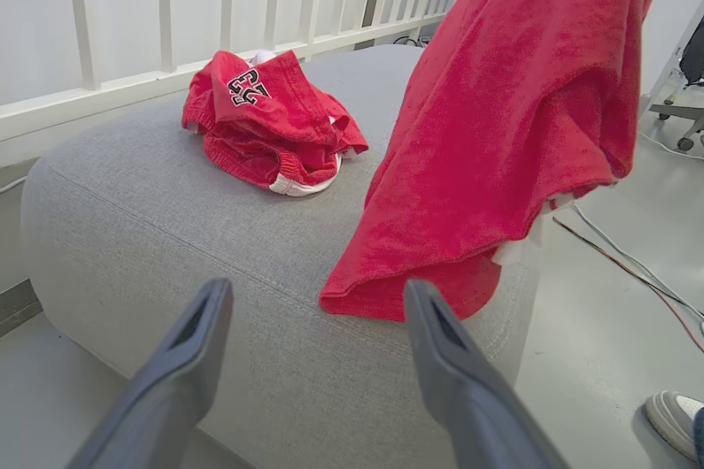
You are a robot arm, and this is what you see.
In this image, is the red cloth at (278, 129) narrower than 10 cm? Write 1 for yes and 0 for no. 0
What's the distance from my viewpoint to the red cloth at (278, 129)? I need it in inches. roughly 14.7 in
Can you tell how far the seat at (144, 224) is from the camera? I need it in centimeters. roughly 39.6 cm
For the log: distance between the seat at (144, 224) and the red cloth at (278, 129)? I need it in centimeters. roughly 14.9 cm
